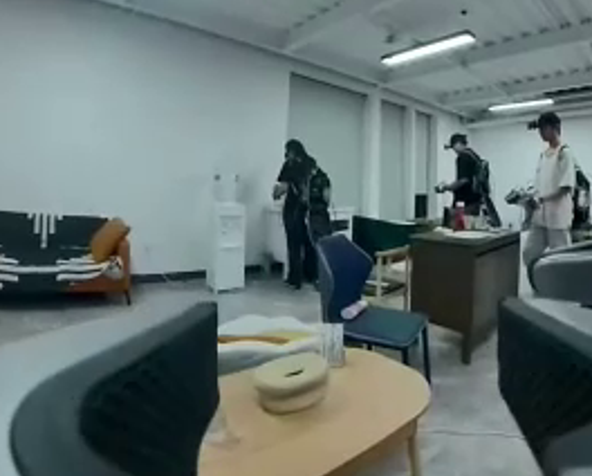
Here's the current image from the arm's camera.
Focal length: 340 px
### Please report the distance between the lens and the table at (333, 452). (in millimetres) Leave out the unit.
794

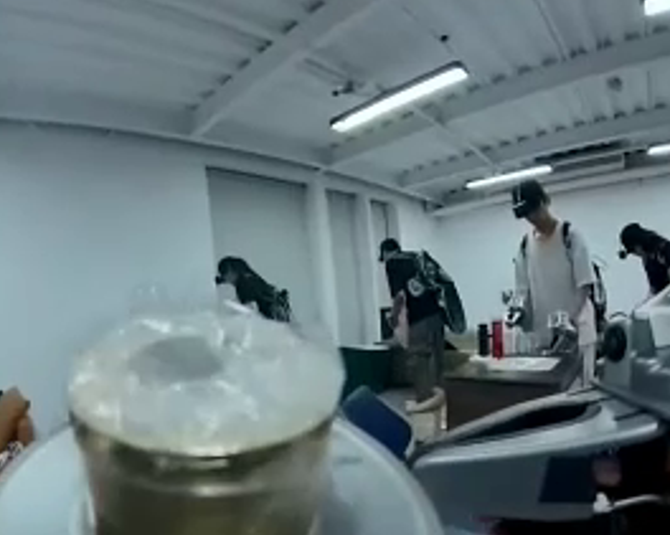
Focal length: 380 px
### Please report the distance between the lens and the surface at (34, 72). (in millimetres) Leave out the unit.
2048

